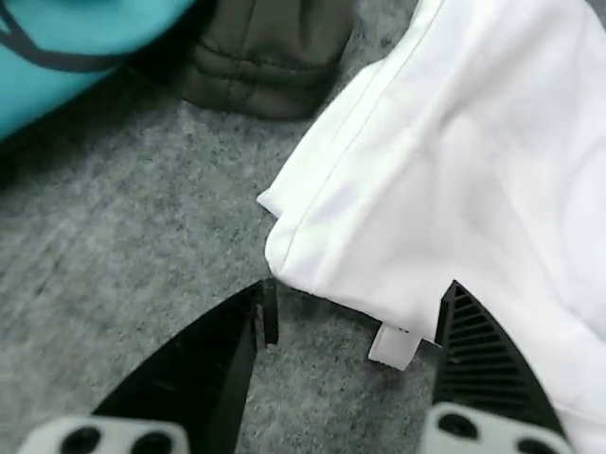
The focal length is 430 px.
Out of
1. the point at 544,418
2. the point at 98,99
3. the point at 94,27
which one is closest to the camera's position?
the point at 544,418

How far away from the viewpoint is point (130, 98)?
0.14 meters

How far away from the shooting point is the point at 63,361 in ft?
0.47

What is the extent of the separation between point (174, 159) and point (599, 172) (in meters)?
0.15

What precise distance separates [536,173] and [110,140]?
14.9 centimetres

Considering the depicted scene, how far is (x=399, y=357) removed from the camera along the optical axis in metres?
0.16

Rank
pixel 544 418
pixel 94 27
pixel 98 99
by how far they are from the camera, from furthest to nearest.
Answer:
pixel 98 99 > pixel 94 27 > pixel 544 418

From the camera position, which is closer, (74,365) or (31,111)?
(31,111)

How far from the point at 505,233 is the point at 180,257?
0.383 ft

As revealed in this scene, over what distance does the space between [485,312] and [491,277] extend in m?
0.05

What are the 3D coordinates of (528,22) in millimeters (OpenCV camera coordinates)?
(76, -64, 138)

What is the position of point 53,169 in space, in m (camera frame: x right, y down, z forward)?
(-0.076, -0.017, 0.138)

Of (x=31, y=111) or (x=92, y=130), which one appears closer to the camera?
(x=31, y=111)

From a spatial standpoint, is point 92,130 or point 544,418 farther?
point 92,130

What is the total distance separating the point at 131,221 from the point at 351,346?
0.296 ft

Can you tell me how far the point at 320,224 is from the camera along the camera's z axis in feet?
0.44

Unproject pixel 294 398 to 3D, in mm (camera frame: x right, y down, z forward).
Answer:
(1, 65, 158)

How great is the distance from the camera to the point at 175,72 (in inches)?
5.07

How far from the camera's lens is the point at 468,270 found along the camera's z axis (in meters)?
0.15

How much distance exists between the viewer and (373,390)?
163 millimetres

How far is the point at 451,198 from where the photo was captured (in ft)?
0.49

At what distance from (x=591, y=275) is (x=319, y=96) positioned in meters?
0.12

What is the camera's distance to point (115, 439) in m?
0.07
